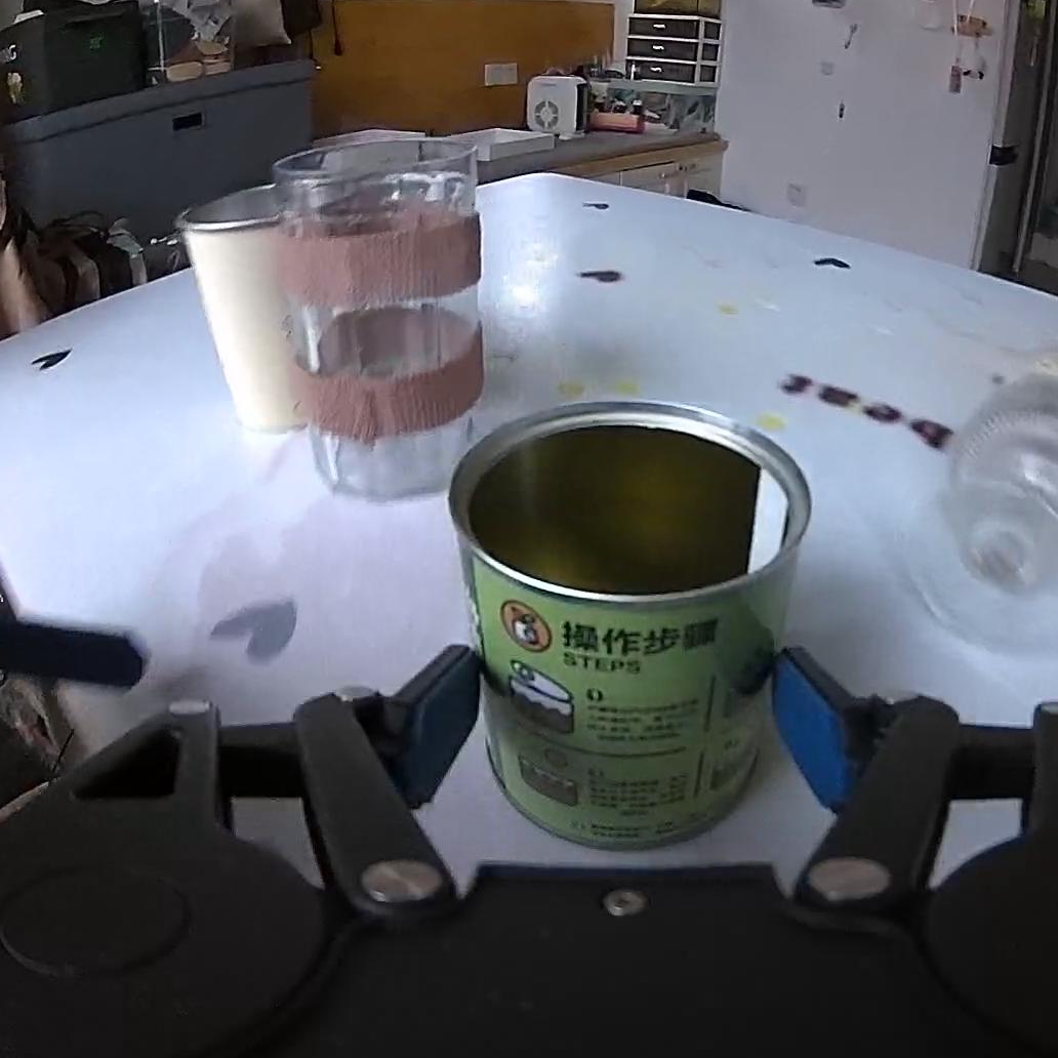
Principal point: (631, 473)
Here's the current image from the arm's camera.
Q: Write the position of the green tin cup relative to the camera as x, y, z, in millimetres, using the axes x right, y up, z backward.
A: (-1, -26, -115)
